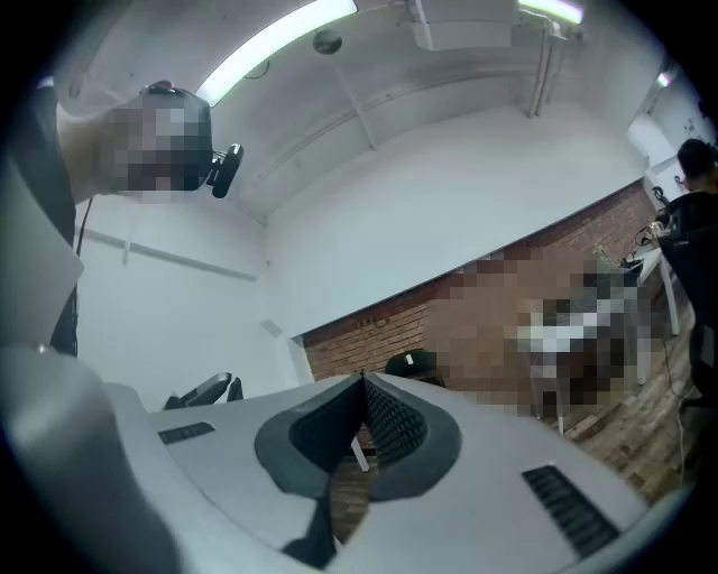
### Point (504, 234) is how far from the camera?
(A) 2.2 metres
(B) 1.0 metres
B

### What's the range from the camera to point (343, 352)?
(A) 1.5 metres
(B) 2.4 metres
A

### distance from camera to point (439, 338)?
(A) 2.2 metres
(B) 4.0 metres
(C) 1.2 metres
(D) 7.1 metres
C

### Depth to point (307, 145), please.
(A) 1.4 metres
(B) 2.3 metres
A

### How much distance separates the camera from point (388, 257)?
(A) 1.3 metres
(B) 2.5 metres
A

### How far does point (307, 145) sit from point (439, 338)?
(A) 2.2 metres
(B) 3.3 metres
A

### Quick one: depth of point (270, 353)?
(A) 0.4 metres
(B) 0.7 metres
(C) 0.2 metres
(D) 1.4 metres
D

